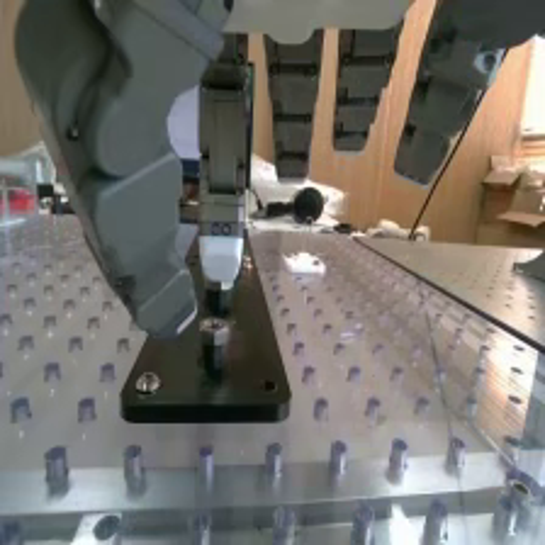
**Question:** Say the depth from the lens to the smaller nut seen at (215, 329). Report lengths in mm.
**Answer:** 152 millimeters.

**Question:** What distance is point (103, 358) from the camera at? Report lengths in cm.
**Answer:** 17.0 centimeters.

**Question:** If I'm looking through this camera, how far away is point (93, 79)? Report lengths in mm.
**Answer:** 60 millimeters.

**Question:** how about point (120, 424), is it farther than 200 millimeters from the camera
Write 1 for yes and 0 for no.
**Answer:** 0

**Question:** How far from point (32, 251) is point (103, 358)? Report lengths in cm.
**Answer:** 23.0 centimeters.

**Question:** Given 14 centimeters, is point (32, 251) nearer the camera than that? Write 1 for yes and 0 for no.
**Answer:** 0

